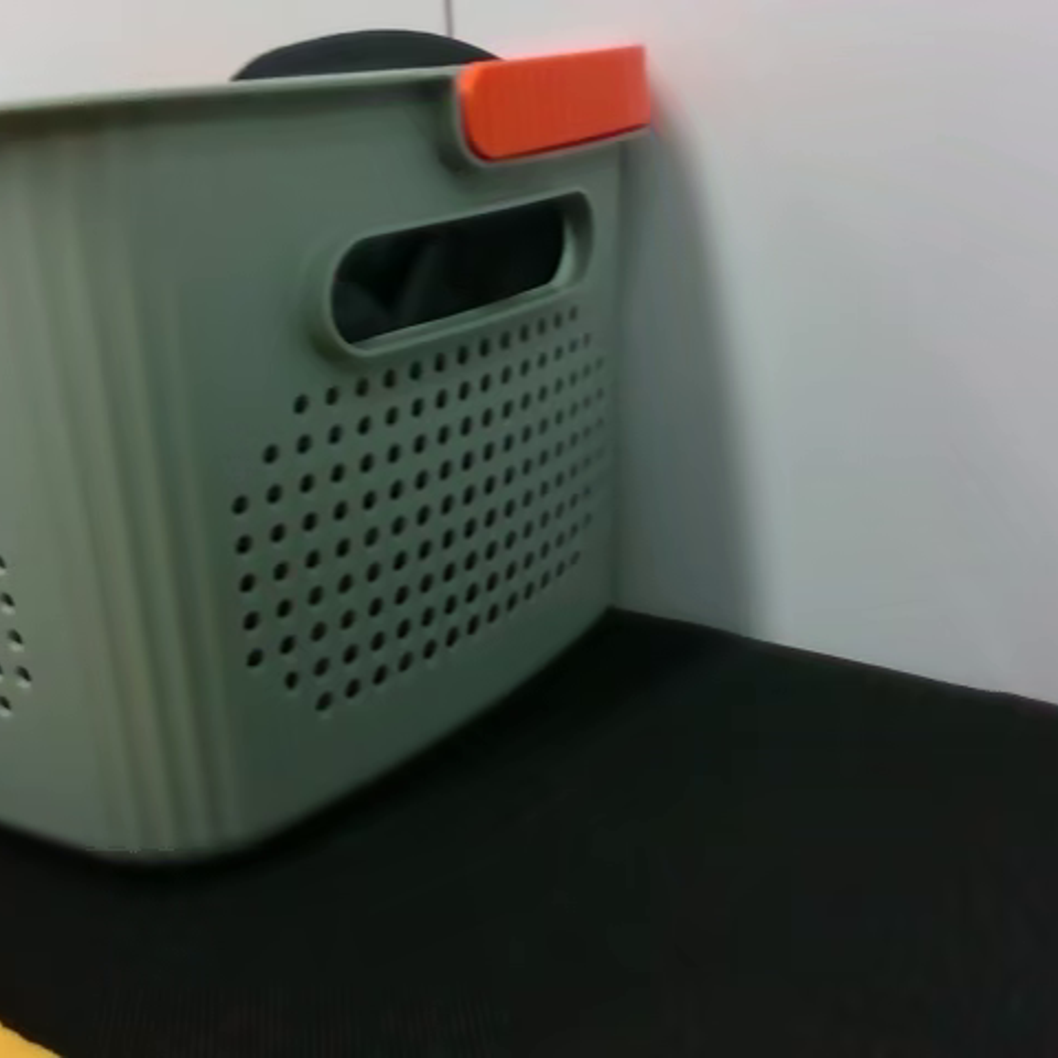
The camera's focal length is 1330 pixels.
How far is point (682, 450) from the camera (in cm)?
52.5
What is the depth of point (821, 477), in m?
0.491
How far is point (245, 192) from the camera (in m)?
0.328
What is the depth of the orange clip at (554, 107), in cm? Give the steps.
Actual size ≈ 2.7 cm
Opposite edges: (547, 56), (560, 148)
Apparent size = √((560 - 547)² + (148 - 56)²) = 93 px
Depth = focal length · actual size / apparent size = 1330 · 2.7 / 93 = 38.6 cm
